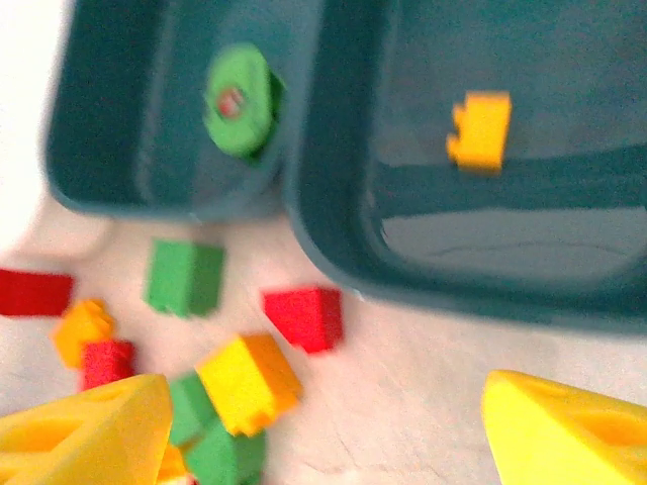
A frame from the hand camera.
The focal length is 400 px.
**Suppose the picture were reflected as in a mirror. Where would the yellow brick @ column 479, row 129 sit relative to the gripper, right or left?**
Left

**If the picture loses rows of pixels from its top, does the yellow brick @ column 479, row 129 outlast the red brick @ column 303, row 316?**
No

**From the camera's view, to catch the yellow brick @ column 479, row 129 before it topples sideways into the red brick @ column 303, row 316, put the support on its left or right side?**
Left

